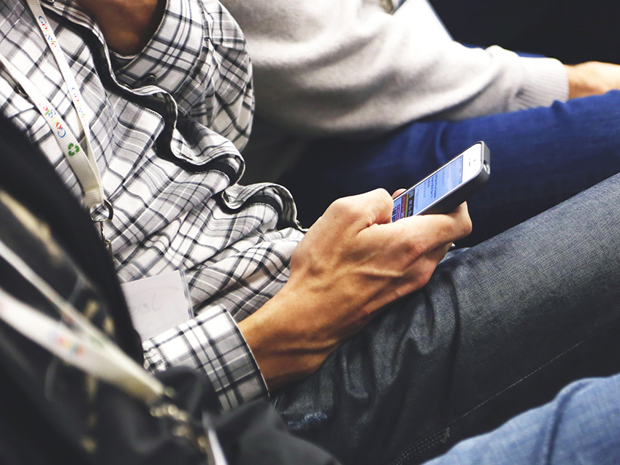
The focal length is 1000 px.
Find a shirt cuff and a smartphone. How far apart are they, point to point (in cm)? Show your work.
Shirt cuff: at (210, 356), depth ≈ 69.7 cm
Smartphone: at (445, 185), depth ≈ 76.6 cm
Offset in the image plane ≈ 20.3 cm
Depth offset = 76.6 - 69.7 = 6.9 cm
Total distance = √(offset in the image plane² + depth offset²) = √(20.3² + 6.9²) = 21.4 cm
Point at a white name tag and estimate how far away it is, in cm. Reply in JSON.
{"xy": [158, 304], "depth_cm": 73.4}
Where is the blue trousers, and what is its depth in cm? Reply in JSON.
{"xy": [519, 153], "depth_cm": 89.0}
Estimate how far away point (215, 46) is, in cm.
80.6
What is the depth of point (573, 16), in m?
1.33
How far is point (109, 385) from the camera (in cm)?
46.8
